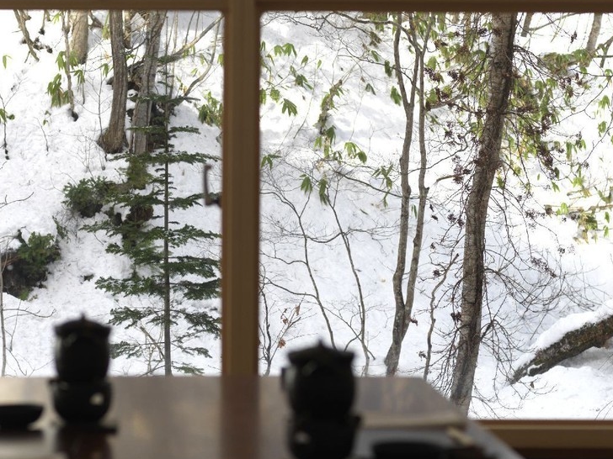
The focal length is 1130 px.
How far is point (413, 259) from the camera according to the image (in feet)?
17.9

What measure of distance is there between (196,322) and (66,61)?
1488 mm

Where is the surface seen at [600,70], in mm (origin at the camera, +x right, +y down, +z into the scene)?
(1372, -745, 5473)

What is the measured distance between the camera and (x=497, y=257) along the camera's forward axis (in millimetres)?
5384

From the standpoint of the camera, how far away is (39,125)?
5.57 metres

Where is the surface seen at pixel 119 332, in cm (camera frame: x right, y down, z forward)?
(-89, 49, 536)

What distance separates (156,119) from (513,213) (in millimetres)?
1771

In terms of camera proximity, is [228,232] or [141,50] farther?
[141,50]

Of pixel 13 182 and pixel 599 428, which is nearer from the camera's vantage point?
pixel 599 428

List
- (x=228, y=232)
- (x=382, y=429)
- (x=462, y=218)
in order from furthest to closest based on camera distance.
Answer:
(x=462, y=218), (x=228, y=232), (x=382, y=429)

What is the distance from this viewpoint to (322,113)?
5.60 m

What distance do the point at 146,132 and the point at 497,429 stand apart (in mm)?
2902

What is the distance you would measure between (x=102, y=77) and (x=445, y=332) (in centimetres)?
210

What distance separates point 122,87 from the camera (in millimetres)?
5596

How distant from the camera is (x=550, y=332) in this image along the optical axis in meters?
5.56

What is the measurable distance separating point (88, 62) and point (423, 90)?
1.66m

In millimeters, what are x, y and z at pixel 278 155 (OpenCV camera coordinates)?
(-139, -359, 5546)

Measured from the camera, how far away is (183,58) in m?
5.58

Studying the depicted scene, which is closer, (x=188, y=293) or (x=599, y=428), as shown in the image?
(x=599, y=428)

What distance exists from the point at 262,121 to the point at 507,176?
3.98 feet

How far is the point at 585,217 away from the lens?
561 cm

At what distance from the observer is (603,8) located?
10.4ft

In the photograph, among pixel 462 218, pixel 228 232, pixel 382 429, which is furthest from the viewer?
pixel 462 218
